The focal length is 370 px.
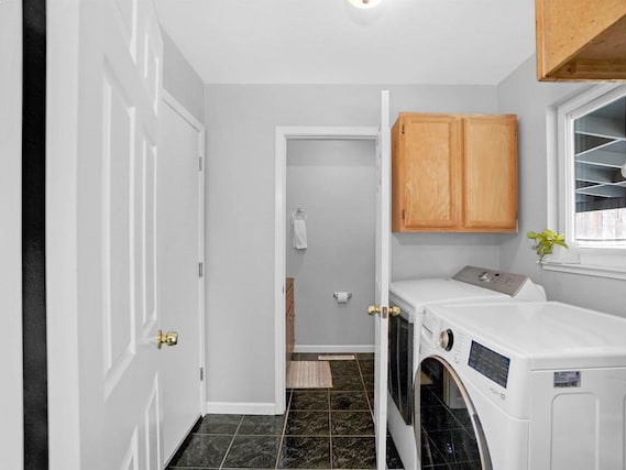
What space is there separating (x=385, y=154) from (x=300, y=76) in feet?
3.72

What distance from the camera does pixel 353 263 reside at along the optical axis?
13.4 ft

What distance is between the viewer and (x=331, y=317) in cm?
409

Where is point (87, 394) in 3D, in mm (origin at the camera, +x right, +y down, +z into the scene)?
(-321, 227, 538)

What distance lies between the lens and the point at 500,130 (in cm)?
229

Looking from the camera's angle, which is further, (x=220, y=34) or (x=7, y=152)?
(x=220, y=34)

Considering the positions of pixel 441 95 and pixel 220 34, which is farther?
pixel 441 95

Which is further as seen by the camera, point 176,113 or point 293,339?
point 293,339

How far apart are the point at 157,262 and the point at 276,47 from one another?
1580 mm

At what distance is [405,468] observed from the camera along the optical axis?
189 centimetres

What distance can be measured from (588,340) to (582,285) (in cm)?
83

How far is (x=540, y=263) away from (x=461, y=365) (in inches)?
48.0

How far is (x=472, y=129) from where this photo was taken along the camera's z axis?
2.29 metres

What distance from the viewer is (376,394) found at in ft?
7.16

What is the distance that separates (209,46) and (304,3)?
0.72 meters

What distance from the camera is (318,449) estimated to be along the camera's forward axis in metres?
2.23

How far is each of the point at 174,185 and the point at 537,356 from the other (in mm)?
1967

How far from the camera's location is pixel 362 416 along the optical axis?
260cm

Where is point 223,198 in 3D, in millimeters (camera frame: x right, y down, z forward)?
(-647, -265, 2717)

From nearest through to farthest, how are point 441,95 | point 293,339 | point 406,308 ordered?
point 406,308 < point 441,95 < point 293,339

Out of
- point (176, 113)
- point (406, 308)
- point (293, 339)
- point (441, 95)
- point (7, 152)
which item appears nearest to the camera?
point (7, 152)

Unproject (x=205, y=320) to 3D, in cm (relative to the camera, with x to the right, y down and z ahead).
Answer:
(-78, 62, 271)

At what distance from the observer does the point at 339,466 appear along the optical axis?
6.82ft
